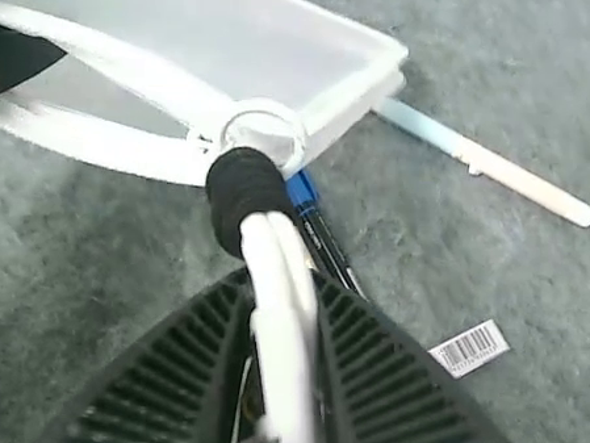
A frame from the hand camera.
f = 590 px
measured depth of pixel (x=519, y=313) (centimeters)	29
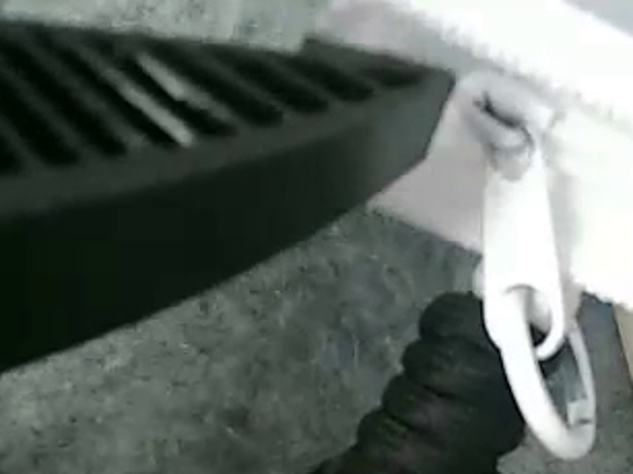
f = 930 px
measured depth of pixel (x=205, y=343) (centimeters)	21
